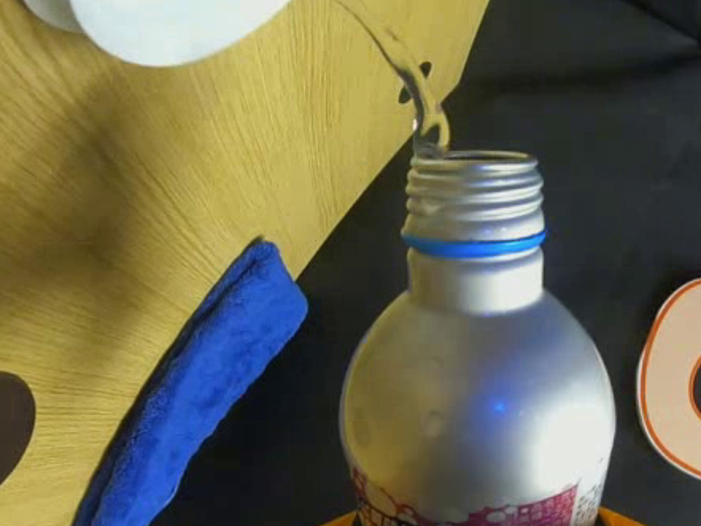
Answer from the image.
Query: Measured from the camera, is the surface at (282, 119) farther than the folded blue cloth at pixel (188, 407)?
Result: nope
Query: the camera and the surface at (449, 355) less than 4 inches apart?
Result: yep
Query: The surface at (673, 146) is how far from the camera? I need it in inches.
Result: 17.9
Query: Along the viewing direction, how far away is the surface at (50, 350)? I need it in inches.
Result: 8.9
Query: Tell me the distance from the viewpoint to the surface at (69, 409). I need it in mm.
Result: 262
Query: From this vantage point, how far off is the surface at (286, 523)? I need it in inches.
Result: 13.6
